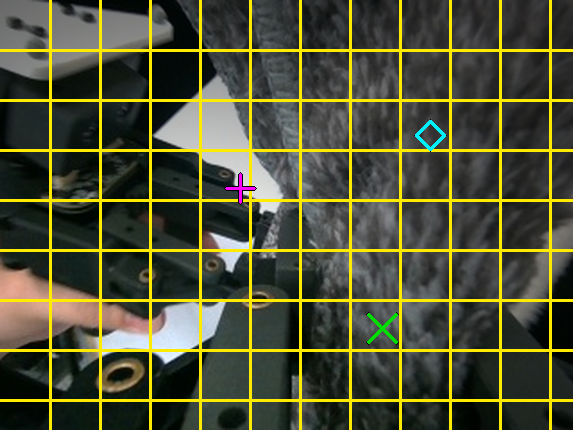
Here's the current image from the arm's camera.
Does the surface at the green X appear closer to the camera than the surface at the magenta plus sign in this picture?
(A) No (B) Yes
(B) Yes

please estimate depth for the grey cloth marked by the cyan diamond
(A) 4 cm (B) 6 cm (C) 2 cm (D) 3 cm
(B) 6 cm

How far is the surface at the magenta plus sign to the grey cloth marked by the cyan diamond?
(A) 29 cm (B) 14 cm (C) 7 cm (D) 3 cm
(A) 29 cm

